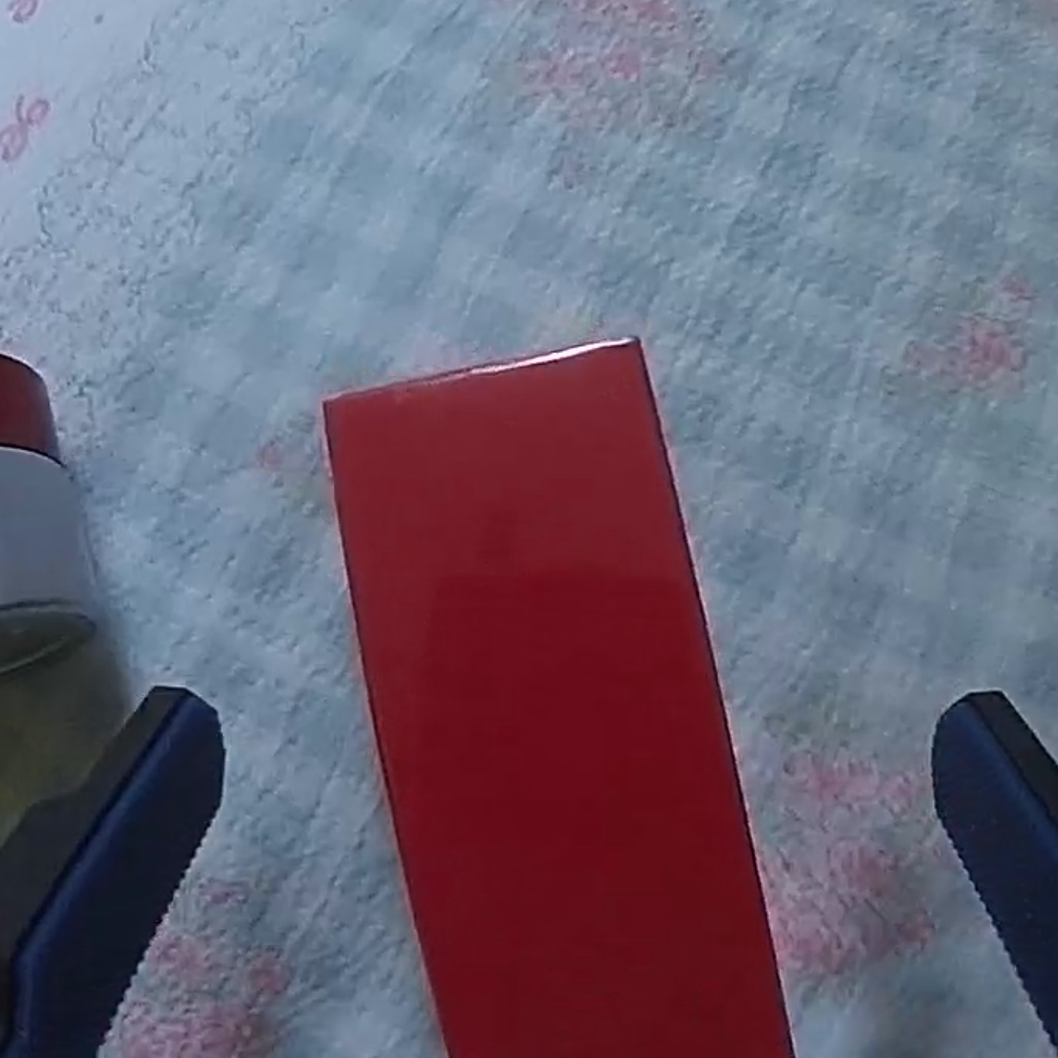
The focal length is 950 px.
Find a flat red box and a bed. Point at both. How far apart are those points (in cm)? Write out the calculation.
Flat red box: pixel (556, 750), depth ≈ 10.5 cm
Bed: pixel (880, 8), depth ≈ 18.2 cm
Offset across the image ≈ 14.7 cm
Depth offset = 18.2 - 10.5 = 7.7 cm
Total distance = √(offset across the image² + depth offset²) = √(14.7² + 7.7²) = 16.6 cm
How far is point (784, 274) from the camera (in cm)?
16.4
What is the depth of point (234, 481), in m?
0.153
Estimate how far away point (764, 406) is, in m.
0.157
